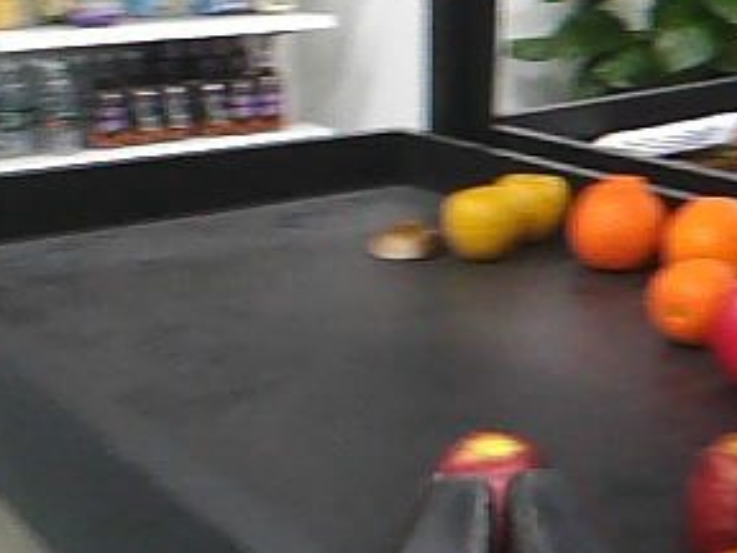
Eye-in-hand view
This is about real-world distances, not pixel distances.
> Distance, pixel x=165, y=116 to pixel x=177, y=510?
I'd say 268.0 cm.
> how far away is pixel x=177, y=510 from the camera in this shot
It's roughly 64.9 cm from the lens.
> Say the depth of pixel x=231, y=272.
About 126.0 cm.
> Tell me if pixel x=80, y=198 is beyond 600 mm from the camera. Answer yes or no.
Yes
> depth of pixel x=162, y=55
It's roughly 324.2 cm from the lens.
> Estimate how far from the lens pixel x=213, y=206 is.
Roughly 150.1 cm.
